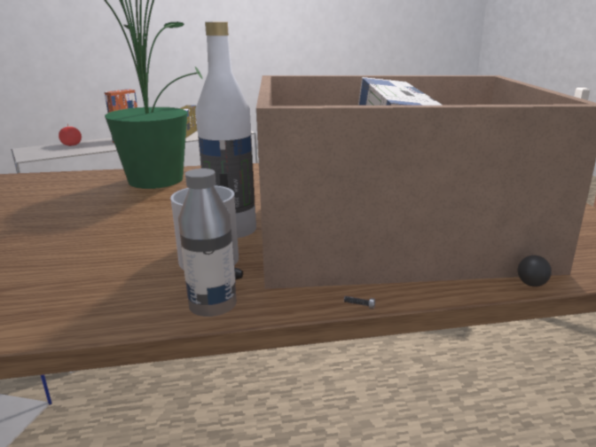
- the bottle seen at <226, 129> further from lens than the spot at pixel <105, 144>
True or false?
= false
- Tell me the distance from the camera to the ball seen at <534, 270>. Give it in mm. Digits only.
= 581
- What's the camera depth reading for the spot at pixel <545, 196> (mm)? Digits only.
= 582
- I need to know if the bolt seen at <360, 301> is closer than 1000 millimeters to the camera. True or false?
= true
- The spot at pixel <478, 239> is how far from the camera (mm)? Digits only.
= 601
